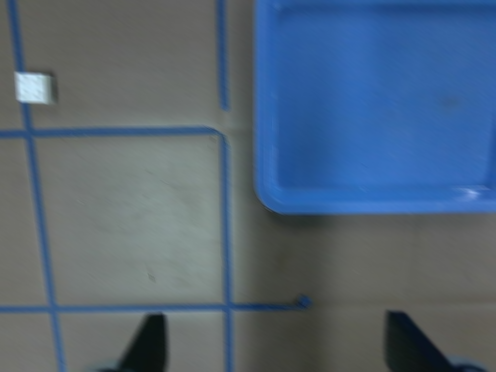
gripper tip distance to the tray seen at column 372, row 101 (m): 0.342
